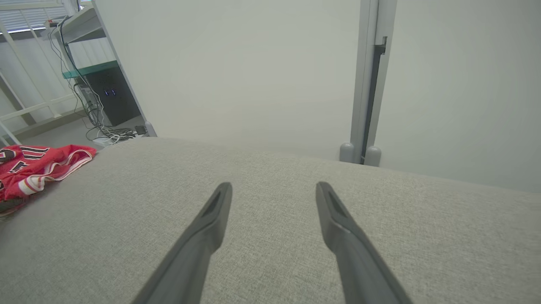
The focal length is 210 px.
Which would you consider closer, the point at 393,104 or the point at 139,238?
the point at 139,238

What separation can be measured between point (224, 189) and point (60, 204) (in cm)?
35.5

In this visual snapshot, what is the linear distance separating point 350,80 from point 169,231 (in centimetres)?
51.6

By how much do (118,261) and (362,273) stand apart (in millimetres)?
227

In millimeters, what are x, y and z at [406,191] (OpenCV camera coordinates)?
(161, 26, 242)

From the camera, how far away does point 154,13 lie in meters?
0.682

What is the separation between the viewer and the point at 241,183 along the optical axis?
0.283 meters

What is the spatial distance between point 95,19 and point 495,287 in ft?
5.612

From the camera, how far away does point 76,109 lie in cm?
254.5

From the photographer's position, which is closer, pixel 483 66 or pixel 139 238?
pixel 139 238

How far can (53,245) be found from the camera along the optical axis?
22.7 centimetres

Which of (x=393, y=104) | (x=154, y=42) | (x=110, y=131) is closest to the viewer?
(x=393, y=104)

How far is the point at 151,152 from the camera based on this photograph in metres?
0.427

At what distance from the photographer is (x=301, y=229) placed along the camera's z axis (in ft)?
0.668

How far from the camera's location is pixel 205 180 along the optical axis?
301 millimetres

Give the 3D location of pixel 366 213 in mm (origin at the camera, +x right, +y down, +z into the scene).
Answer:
(100, 46, 213)

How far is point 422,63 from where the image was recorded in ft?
1.398

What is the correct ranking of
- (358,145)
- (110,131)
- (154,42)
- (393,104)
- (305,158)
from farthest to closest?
(110,131)
(154,42)
(358,145)
(393,104)
(305,158)

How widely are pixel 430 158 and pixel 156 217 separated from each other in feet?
2.005

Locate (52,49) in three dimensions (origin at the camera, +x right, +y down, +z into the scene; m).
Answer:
(-2.450, -1.360, 2.222)

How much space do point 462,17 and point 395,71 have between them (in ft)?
0.454

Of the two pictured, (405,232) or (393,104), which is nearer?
(405,232)

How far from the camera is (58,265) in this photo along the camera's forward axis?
8.00 inches
